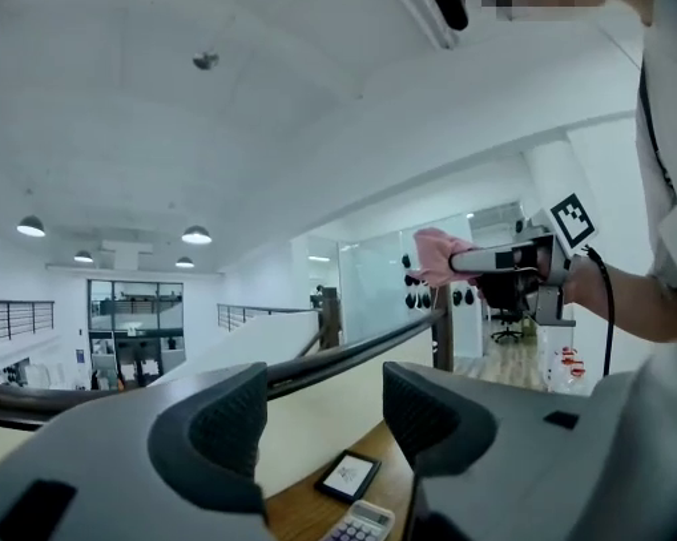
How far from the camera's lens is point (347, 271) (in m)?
4.328

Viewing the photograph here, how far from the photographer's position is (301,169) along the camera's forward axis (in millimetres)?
2693

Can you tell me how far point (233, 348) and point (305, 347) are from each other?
82.6cm

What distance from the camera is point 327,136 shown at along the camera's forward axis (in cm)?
232.8

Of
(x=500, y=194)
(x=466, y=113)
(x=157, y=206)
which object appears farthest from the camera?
(x=157, y=206)

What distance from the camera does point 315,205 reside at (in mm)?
2480

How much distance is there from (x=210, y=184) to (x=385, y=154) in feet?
10.406

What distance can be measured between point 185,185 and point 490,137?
4406 mm

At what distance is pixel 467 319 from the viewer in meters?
2.889

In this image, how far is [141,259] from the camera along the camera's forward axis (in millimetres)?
3932

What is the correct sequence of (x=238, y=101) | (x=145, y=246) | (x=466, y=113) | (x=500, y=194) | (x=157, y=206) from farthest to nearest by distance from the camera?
1. (x=145, y=246)
2. (x=157, y=206)
3. (x=500, y=194)
4. (x=238, y=101)
5. (x=466, y=113)

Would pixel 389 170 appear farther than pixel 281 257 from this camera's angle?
No

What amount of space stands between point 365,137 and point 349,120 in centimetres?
43.4

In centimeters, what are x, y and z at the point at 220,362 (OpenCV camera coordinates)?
(-102.8, 81.9, 150.1)

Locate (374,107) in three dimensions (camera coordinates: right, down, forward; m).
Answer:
(0.430, -1.827, 1.850)

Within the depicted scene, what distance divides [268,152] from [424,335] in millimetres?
3267

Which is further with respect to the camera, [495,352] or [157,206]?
[157,206]

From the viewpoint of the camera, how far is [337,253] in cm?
432.5

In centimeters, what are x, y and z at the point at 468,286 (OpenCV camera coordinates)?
(207.3, 26.0, 290.3)

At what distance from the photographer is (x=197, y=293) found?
5.260m

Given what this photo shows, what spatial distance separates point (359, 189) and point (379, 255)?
7.126ft

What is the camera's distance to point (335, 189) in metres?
2.250

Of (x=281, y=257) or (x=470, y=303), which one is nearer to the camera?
(x=470, y=303)
